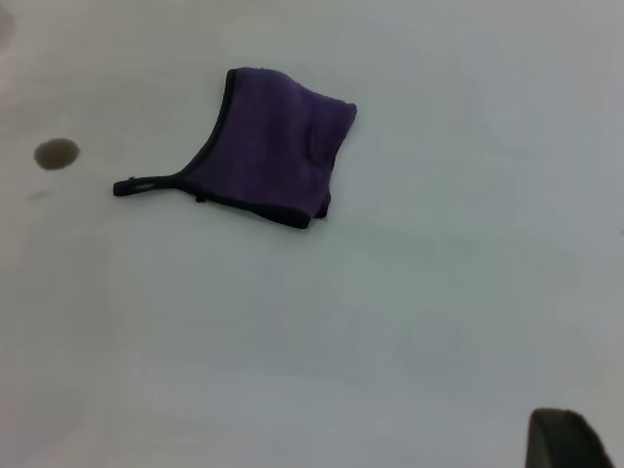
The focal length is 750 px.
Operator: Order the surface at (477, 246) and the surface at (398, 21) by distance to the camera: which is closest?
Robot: the surface at (477, 246)
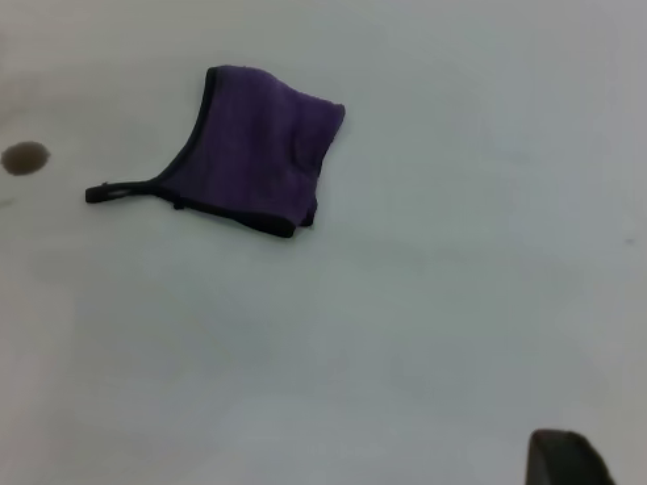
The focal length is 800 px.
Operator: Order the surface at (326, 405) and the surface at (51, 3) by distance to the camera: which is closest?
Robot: the surface at (326, 405)
